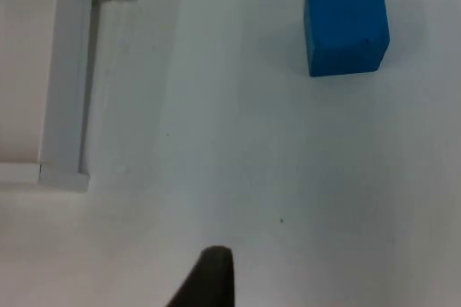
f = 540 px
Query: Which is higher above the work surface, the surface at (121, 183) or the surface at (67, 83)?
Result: the surface at (67, 83)
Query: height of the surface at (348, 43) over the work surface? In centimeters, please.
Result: 4.8 centimetres
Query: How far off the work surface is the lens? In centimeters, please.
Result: 36.1 centimetres
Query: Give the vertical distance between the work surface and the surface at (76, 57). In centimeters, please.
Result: 3.4 centimetres
